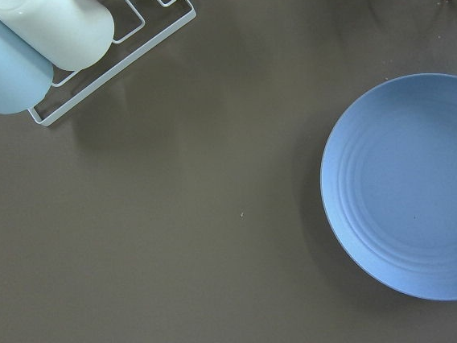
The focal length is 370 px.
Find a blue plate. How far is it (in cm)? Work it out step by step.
Location: (422, 186)
Edge pixels: (415, 74), (415, 296)
Size in the image = 296 - 74 = 222 px
Physical size ~ 22.4 cm
Distance from the camera = focal length * physical size / size in the image = 370 * 22.4 / 222 = 37.3 cm
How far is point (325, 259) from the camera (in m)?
0.394
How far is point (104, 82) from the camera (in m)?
0.450
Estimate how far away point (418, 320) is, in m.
0.376
